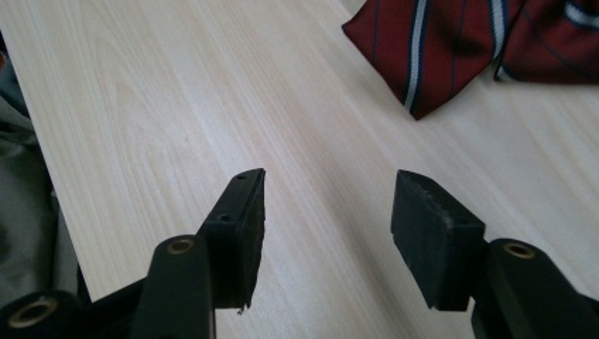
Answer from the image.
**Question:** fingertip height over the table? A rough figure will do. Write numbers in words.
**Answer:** five centimetres

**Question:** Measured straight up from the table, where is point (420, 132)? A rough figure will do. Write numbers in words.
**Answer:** zero centimetres

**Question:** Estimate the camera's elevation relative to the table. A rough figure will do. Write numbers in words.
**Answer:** sixteen centimetres

